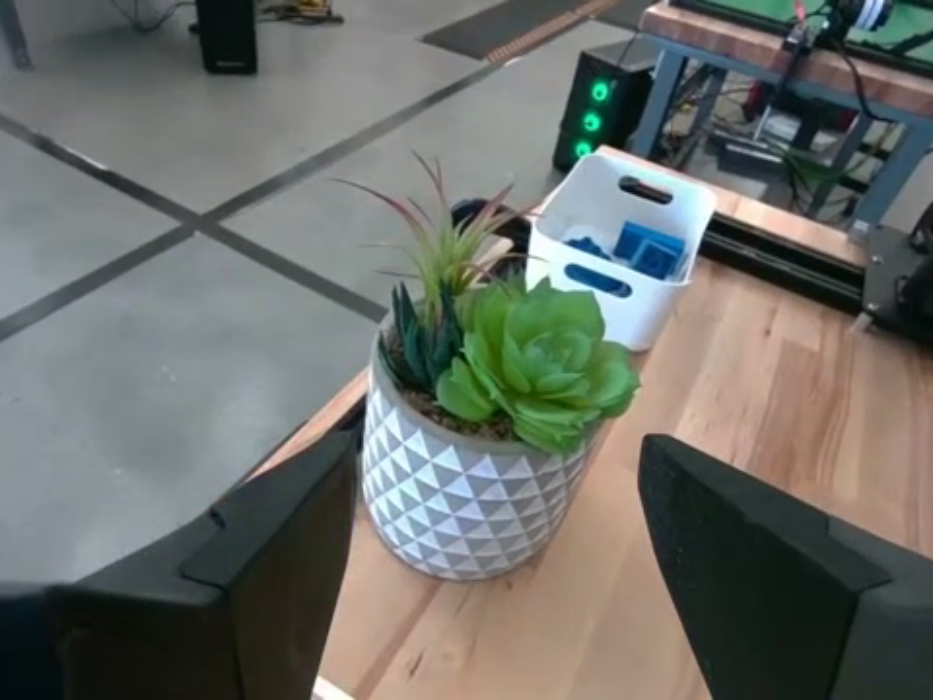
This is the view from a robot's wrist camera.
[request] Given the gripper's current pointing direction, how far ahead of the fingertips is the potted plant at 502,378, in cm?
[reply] The potted plant at 502,378 is 17.3 cm ahead.
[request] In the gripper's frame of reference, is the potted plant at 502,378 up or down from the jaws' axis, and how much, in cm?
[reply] The gripper should go 5.3 cm down.
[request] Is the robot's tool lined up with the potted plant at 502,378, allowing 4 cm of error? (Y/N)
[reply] N.
